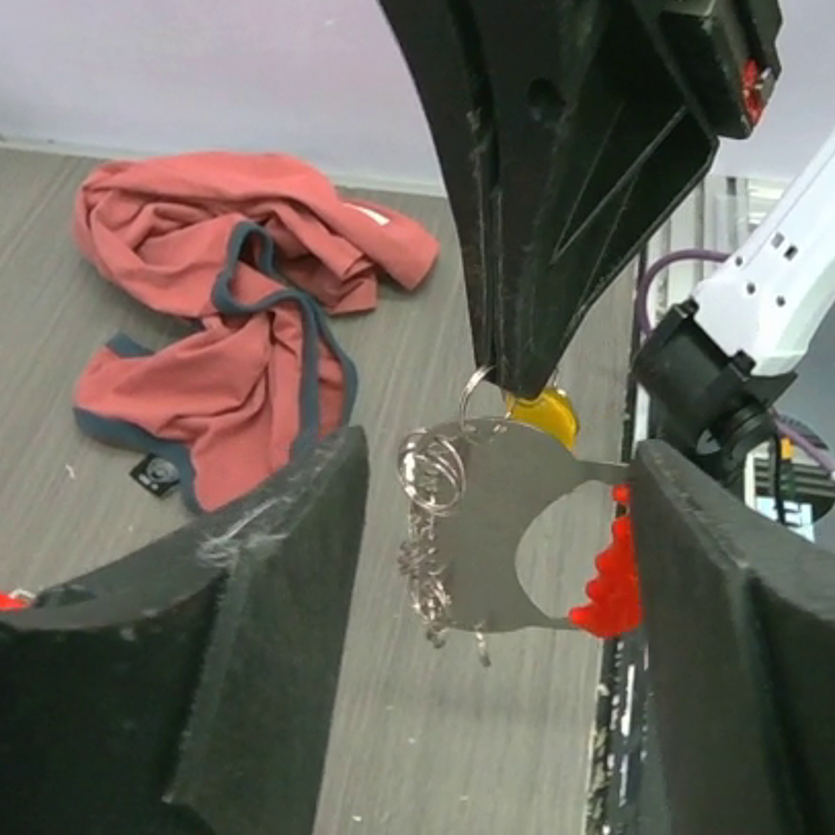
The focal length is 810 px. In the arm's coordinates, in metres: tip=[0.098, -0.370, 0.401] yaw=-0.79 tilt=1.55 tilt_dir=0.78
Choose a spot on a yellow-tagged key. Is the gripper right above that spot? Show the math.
Yellow-tagged key: at (550, 413)
Spot straight below the gripper: (509, 806)
Gap right in the picture: about 0.013 m
Gap up in the picture: about 0.039 m
Picture right, in the arm's axes = (cos(yaw), sin(yaw)) = (cos(-0.79), sin(-0.79)) = (0.704, -0.710)
Picture up, in the arm's axes = (-sin(yaw), cos(yaw)) = (0.710, 0.704)
Move = gap right * picture right + gap up * picture up = 0.013 * (0.704, -0.710) + 0.039 * (0.710, 0.704) = (0.037, 0.018) m
Goal = tip + move = (0.098, -0.370) + (0.037, 0.018) = (0.135, -0.352) m
Length of the move = sqrt(0.037^2 + 0.018^2) = 0.041 m
Lined up (within 0.02 m)? 0.041 >= 0.02, so no
